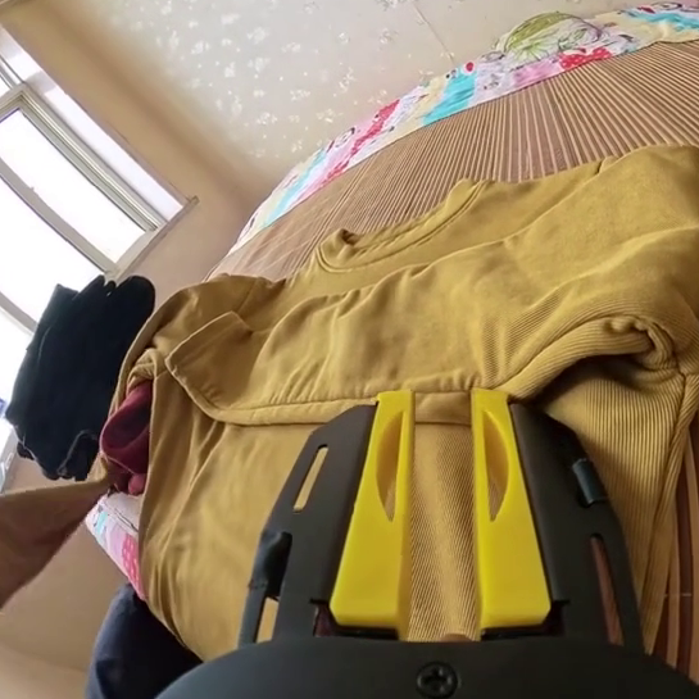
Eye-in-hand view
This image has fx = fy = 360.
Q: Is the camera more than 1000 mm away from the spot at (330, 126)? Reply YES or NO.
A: YES
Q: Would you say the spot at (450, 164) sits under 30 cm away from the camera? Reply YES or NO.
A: NO
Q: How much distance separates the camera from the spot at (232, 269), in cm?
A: Approx. 100.4 cm
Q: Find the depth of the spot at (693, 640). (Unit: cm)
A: Approx. 5.0 cm
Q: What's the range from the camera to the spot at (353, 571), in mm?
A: Approx. 63 mm
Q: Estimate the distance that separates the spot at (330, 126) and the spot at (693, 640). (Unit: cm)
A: Approx. 183.4 cm
